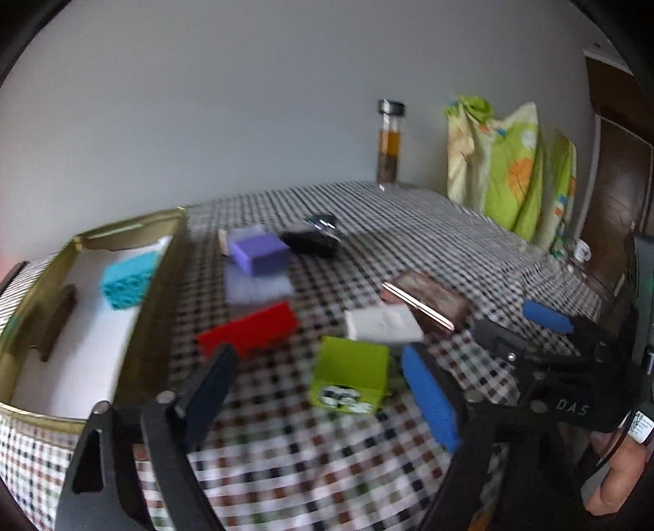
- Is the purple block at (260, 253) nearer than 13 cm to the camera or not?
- no
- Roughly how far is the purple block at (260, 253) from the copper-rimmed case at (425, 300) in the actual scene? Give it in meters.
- roughly 0.138 m
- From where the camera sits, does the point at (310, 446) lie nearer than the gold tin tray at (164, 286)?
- yes
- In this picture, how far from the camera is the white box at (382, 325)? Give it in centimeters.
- roughly 16.2 cm
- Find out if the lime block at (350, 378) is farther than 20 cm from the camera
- no
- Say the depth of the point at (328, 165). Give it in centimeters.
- roughly 53.2 cm
